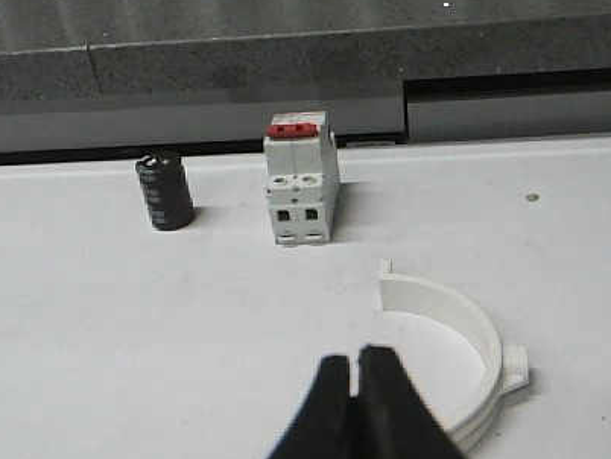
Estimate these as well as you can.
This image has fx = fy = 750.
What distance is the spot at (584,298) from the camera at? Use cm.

approximately 39.3 centimetres

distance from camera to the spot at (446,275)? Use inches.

approximately 16.8 inches

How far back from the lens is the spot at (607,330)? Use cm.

approximately 37.0 centimetres

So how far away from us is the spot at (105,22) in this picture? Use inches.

approximately 24.3 inches

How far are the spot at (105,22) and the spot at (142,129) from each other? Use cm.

approximately 9.4 centimetres

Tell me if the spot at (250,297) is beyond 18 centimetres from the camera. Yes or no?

yes

